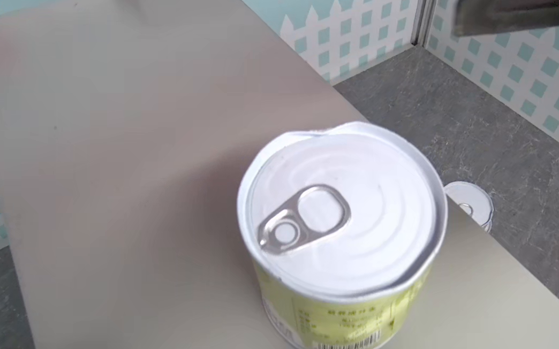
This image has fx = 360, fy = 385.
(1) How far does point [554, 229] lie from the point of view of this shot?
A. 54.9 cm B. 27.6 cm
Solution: A
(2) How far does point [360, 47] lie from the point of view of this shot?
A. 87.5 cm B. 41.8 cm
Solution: A
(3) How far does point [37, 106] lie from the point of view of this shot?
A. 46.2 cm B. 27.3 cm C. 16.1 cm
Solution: B
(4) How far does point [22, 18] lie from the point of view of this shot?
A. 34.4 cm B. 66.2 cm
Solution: A
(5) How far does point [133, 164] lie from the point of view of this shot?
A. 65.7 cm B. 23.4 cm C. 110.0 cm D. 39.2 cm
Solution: B
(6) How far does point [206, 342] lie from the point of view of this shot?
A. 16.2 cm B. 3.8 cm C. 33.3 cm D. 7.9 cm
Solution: A
